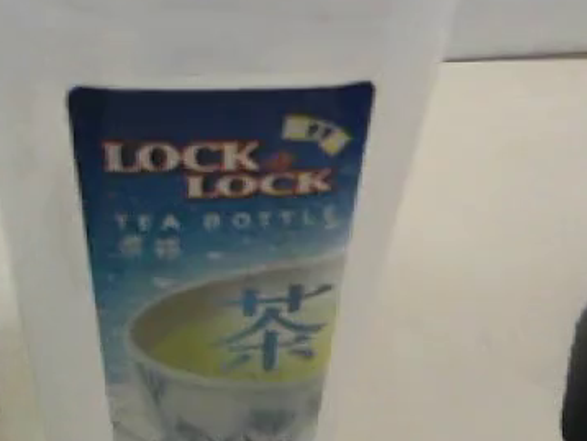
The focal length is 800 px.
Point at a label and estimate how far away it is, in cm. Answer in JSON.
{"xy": [220, 194], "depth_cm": 10.9}
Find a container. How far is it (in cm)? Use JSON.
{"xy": [210, 2], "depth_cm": 9.0}
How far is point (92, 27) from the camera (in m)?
0.09
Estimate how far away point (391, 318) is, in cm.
22.9
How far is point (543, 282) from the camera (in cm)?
24.7
